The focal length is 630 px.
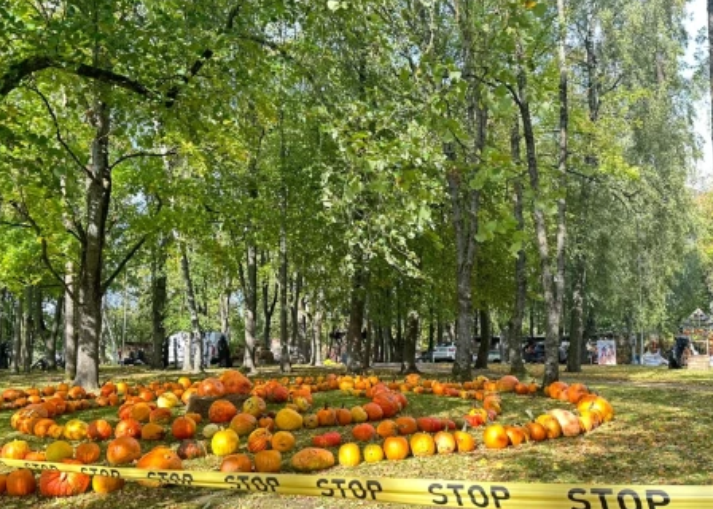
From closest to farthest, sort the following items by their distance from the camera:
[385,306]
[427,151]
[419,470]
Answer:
[427,151] → [419,470] → [385,306]

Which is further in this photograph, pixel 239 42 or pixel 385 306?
pixel 385 306

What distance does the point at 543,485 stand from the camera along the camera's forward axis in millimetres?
3167

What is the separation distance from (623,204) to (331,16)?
22.1 m

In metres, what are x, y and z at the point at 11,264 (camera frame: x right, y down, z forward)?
(-9.33, 0.28, 16.82)

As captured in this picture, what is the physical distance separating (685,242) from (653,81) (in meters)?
7.31

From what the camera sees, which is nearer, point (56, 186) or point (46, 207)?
point (56, 186)

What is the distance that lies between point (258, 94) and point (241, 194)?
9954 mm

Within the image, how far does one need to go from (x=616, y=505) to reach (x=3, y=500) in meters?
5.92

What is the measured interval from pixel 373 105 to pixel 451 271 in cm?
1709

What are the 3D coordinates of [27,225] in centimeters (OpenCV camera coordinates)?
(-850, -76, 1610)

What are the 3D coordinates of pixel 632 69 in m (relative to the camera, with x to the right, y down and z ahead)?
(11.50, -7.72, 26.64)

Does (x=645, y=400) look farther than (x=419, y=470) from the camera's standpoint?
Yes

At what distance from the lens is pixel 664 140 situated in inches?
1045

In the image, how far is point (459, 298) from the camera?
1644 cm

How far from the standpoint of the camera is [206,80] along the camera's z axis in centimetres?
897

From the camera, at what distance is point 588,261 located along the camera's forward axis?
2721cm

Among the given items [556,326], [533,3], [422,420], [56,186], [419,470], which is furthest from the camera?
[556,326]

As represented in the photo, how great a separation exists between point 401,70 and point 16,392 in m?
13.1

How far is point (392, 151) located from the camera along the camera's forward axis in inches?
138

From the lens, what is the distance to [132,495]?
246 inches

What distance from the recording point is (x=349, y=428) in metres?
9.37

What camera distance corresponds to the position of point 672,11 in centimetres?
2744
